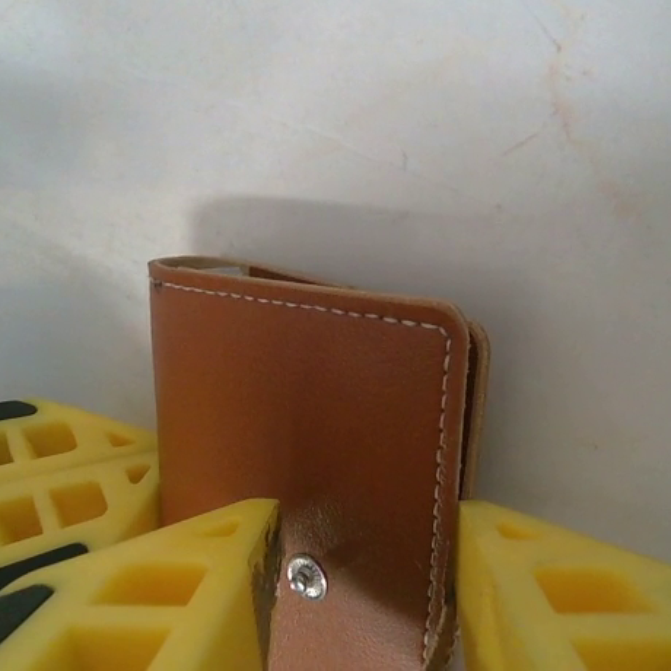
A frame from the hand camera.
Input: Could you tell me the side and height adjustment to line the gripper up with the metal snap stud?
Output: left by 1.1 cm, down by 1.7 cm
